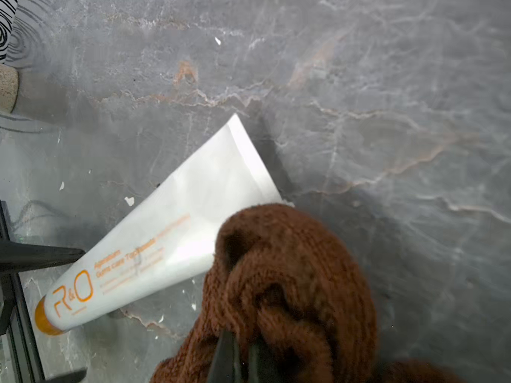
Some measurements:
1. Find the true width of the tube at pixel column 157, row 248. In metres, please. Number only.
0.043
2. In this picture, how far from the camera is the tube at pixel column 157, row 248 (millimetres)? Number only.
113
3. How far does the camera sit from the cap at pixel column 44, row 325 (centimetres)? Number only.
15.1
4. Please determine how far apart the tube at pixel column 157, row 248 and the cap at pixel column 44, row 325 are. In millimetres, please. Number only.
103
